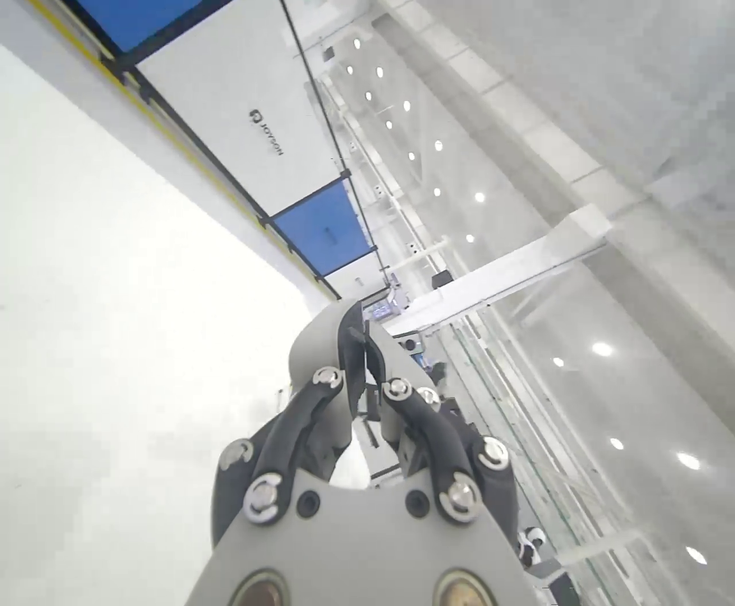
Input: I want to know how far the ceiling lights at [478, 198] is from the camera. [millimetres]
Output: around 3979 mm
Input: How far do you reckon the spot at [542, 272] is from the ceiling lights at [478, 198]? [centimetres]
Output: around 170.8 cm
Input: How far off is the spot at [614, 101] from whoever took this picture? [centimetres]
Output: around 245.1 cm
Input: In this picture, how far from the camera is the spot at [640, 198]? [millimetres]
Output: around 2570 mm
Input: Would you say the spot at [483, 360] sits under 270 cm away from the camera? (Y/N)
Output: N
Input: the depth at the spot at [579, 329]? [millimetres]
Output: around 3392 mm
